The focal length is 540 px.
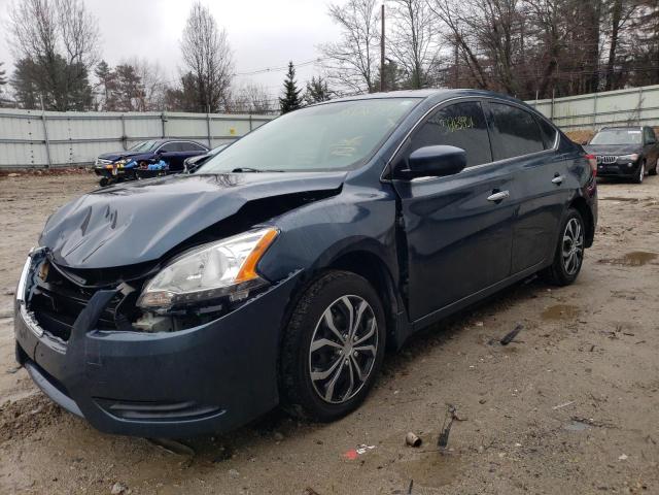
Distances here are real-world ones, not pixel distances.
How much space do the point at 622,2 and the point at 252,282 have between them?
3999 centimetres

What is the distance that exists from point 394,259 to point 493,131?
163 cm

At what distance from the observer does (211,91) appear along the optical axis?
36.2 meters

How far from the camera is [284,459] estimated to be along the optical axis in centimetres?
232

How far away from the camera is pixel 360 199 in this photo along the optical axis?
8.85 ft

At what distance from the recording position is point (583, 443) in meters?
2.35

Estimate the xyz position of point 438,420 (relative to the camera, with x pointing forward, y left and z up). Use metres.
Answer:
(2.59, -0.52, -0.83)

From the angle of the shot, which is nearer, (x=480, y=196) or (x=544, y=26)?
(x=480, y=196)

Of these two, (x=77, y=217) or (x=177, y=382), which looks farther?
(x=77, y=217)

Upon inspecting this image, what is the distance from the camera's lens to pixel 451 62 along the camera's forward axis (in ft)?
117

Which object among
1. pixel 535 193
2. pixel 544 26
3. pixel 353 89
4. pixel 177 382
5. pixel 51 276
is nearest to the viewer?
pixel 177 382

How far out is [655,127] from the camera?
2655cm

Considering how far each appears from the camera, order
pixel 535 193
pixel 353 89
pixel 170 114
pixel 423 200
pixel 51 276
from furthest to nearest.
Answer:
pixel 353 89 → pixel 170 114 → pixel 535 193 → pixel 423 200 → pixel 51 276

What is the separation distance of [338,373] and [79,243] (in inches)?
51.1

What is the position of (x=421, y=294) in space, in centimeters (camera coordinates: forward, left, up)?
(299, -51, -26)

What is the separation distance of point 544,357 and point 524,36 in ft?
115

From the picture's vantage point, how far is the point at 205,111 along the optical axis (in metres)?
36.3

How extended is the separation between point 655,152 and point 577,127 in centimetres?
1500

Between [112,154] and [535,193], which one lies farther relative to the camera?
[112,154]

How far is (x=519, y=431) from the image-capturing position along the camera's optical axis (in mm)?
2459

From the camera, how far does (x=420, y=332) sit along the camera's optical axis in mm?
3732

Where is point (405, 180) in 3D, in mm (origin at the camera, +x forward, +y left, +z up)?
(2965, -416, 365)

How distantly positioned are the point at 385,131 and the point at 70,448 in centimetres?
228
